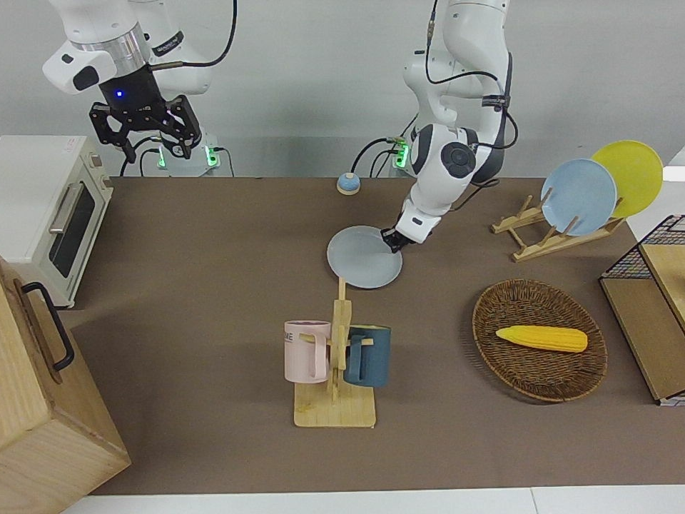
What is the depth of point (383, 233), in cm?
101.4
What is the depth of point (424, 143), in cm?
85.9
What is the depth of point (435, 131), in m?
0.859
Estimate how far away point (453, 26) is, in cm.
81.8
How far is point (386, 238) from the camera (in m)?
1.007
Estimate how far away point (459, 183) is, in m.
0.800
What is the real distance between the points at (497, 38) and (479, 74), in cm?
7.2
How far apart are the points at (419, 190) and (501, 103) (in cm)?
23.2
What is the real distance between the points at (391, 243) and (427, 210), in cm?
17.3
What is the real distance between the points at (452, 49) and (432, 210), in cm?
31.2
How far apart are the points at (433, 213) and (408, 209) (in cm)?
5.1
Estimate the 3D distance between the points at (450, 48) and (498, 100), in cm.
13.7
